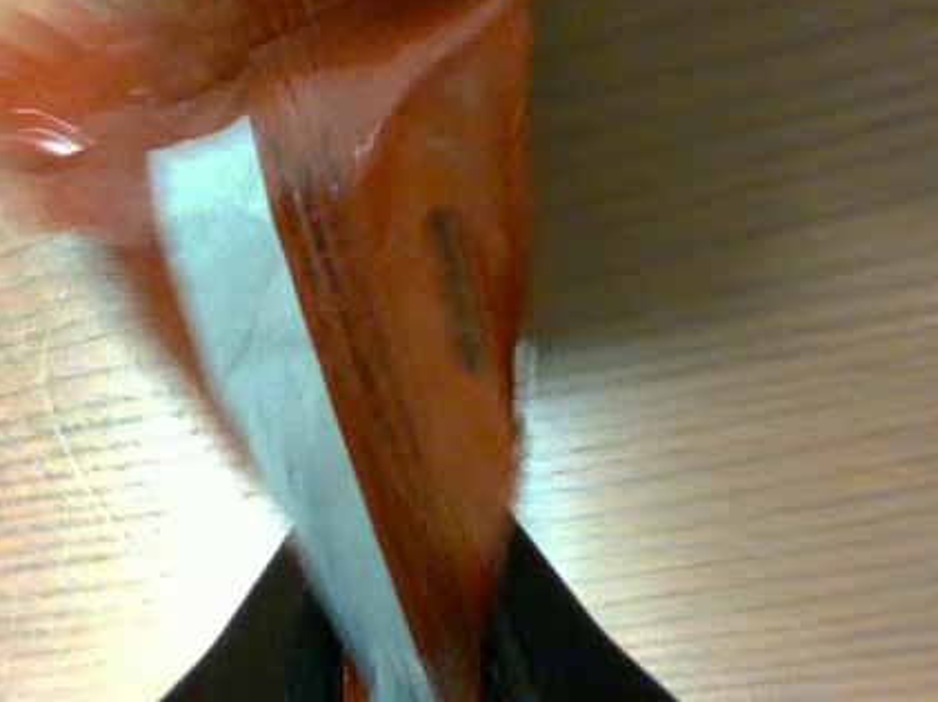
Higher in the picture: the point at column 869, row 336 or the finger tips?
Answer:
The point at column 869, row 336.
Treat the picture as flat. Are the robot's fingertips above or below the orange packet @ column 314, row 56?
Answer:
Below.
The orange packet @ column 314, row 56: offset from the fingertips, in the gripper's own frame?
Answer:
Left by 8 mm, up by 62 mm, forward by 16 mm.
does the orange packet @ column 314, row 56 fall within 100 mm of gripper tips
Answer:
Yep.
